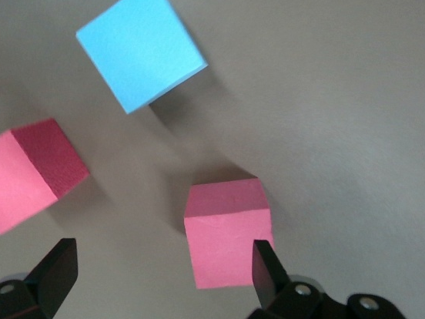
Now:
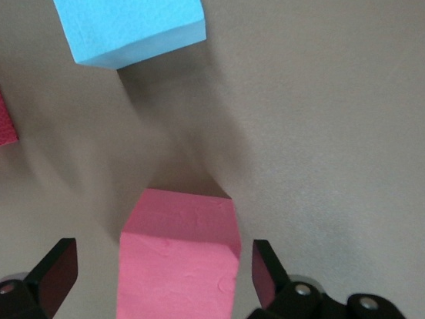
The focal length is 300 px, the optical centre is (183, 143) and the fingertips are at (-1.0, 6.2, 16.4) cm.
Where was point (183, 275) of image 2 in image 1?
[234, 238]
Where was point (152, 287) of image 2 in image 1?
[214, 251]
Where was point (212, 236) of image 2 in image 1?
[247, 206]
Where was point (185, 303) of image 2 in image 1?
[241, 258]
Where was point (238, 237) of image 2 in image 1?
[267, 203]
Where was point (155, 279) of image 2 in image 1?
[215, 245]
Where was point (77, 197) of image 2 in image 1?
[142, 205]
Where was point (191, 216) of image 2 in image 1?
[229, 196]
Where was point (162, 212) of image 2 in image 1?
[208, 198]
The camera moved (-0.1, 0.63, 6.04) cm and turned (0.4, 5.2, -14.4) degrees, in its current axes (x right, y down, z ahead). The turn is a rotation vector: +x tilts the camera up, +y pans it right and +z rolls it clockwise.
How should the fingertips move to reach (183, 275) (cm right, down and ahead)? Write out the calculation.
Same point in image 1: (234, 238)
Lens distortion: small
With the camera's turn undone = (234, 238) rotated by (-0.4, -5.2, 14.4) degrees = (181, 246)
Disparity in y = 246 - 275 = -29 px
Pixels from centre = 246 - 143 = 103 px
Depth = (focal length · move down - pixels from centre · move ahead) / disparity = (300 · 0.63 - 103 · 6.04) / (-29) = (189 - 622.12) / (-29) = -433.12 / (-29) = 14.9 cm
Right of the camera = (x - centre x) · depth / focal length = (183 - 183) · 14.9 / 300 = 0.0 cm
Down from the camera = (y - centre y) · depth / focal length = (275 - 143) · 14.9 / 300 = 6.6 cm
Offset = (right, down, depth) - fingertips = (0.0, 6.6, 14.9) - (-1.0, 6.2, 16.4) = (1.0, 0.4, -1.5) cm
Between the fingers? yes
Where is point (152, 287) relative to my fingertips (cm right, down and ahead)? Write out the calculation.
Same point in image 1: (214, 251)
Lens distortion: small
With the camera's turn undone = (214, 251) rotated by (-0.4, -5.2, 14.4) degrees = (159, 254)
Disparity in y = 254 - 287 = -33 px
Pixels from centre = 254 - 143 = 111 px
Depth = (focal length · move down - pixels from centre · move ahead) / disparity = (300 · 0.63 - 111 · 6.04) / (-33) = (189 - 670.44) / (-33) = -481.44 / (-33) = 14.6 cm
Right of the camera = (x - centre x) · depth / focal length = (152 - 183) · 14.6 / 300 = -1.5 cm
Down from the camera = (y - centre y) · depth / focal length = (287 - 143) · 14.6 / 300 = 7.0 cm
Offset = (right, down, depth) - fingertips = (-1.5, 7.0, 14.6) - (-1.0, 6.2, 16.4) = (-0.5, 0.8, -1.8) cm
Between the fingers? yes
